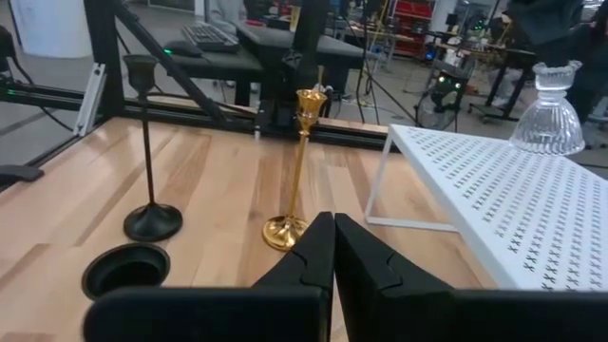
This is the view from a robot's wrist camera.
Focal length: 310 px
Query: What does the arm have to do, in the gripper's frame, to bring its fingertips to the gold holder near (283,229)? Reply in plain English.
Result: 0.039 m left, 0.152 m down and 0.252 m forward, relative to the hand.
